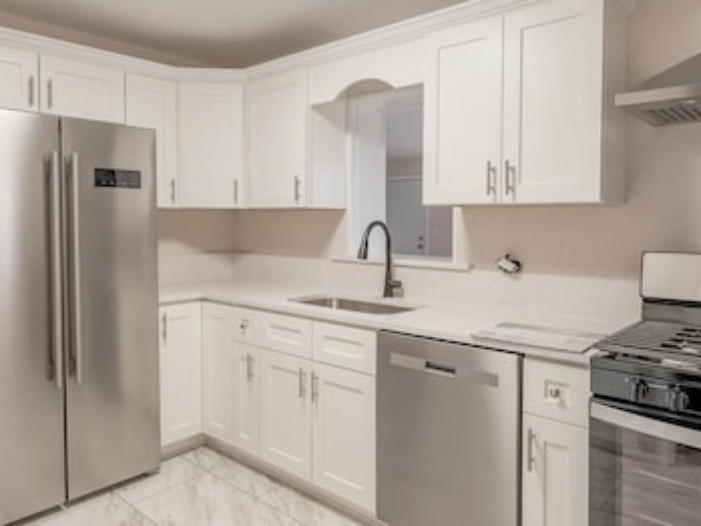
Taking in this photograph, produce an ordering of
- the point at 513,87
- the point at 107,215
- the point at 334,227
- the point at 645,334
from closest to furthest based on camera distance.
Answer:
1. the point at 645,334
2. the point at 513,87
3. the point at 107,215
4. the point at 334,227

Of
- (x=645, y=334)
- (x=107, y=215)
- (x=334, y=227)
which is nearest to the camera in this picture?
(x=645, y=334)

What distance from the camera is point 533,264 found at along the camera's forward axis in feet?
8.26

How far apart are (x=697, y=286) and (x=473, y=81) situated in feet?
3.84

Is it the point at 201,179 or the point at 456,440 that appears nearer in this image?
the point at 456,440

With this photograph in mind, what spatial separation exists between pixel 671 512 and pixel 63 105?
3.11 m

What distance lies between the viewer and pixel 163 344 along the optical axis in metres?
3.14

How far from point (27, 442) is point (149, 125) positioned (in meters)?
1.76

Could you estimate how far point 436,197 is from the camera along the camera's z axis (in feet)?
8.18

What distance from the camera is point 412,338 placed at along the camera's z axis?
2.26 meters

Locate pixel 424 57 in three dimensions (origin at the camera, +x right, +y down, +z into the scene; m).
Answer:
(0.35, -0.95, 2.53)

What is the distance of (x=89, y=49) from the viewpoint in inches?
117

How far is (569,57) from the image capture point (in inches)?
80.6

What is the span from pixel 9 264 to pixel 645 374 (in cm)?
248

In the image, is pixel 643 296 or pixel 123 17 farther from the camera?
pixel 123 17

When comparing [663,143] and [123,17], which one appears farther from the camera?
[123,17]

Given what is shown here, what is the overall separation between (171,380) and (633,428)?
238 centimetres

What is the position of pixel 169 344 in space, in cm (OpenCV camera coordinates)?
(-98, 44, 316)

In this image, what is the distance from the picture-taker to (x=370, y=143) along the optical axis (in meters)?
3.39

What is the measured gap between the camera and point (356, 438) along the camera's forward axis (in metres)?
2.54

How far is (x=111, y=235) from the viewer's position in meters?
2.75

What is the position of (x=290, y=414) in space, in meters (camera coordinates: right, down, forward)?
(-0.29, 0.74, 2.83)

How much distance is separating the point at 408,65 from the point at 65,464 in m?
2.45
